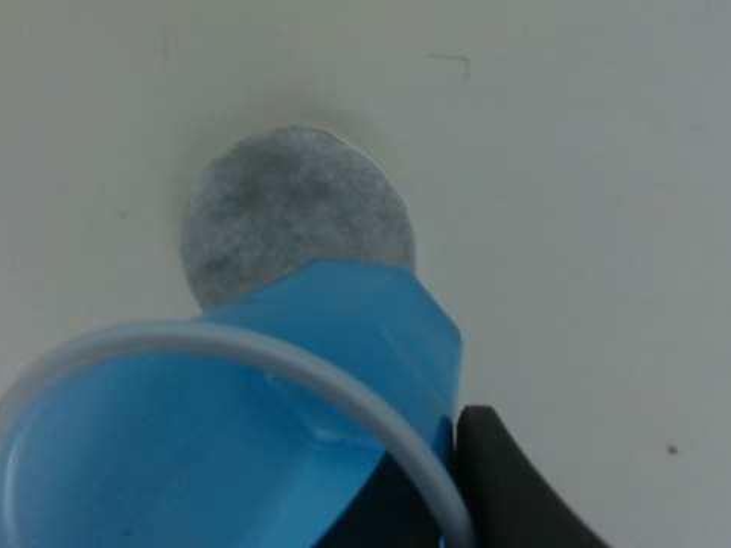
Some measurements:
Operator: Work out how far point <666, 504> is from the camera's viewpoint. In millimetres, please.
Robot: 244
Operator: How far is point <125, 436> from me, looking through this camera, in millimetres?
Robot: 161
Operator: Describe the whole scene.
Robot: A blue plastic cup with a pale rim fills the lower left of the view, with a dark gripper finger against it. Behind it, a round, mottled grey disc lies on a plain, pale surface that has a few small marks.
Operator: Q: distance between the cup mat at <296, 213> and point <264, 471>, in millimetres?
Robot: 105
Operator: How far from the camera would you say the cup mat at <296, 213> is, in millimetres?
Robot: 247
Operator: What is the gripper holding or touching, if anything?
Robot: A blue plastic cup
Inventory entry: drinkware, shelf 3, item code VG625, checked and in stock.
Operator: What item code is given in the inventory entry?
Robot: The item code is VG625.
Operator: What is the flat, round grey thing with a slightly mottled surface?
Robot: A coaster or round pad
